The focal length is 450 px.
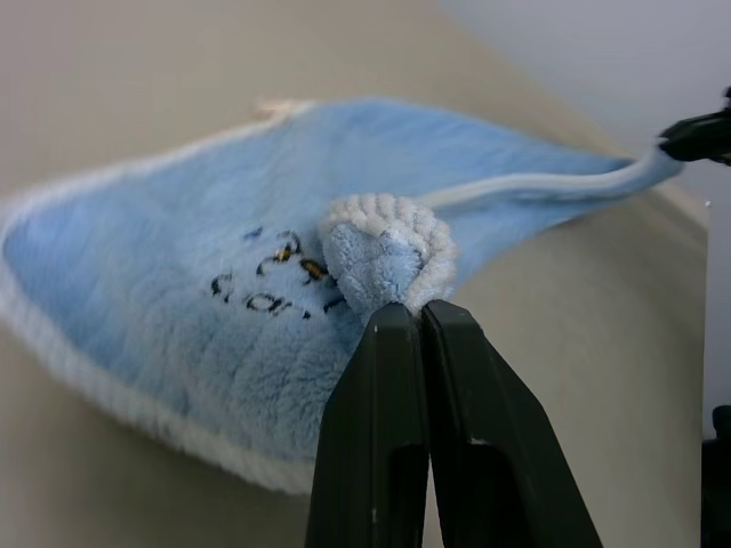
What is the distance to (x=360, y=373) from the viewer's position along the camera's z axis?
70 millimetres

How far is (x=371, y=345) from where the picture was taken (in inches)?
2.95

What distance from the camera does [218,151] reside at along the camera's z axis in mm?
192

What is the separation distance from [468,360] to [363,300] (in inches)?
1.81

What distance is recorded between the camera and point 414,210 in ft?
0.43

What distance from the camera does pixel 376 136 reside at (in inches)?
10.20

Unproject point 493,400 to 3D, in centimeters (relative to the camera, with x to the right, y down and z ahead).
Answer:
(1.8, 1.8, 6.5)

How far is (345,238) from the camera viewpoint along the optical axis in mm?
131

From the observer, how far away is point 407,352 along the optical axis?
7.2 centimetres

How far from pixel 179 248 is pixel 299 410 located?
72mm

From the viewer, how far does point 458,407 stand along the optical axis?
0.209ft

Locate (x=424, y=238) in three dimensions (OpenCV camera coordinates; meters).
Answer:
(0.015, -0.009, 0.118)

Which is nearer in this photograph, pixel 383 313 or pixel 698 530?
pixel 383 313

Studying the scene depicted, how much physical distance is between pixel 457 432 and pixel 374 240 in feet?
0.22

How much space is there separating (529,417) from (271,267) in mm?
105

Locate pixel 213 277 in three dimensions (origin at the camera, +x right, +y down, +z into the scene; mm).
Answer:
(-48, 1, 142)

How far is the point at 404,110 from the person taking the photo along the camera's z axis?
27.6 cm

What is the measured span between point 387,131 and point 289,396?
0.19 m
